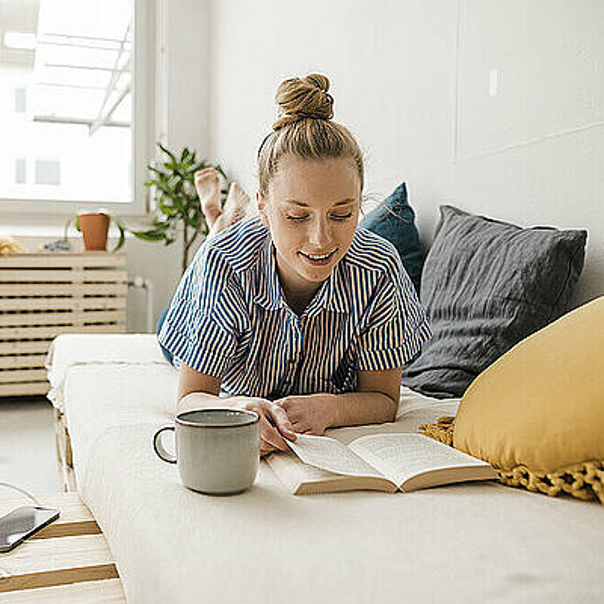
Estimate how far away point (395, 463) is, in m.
0.979
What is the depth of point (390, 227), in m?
1.994
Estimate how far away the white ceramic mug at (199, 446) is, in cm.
90.9
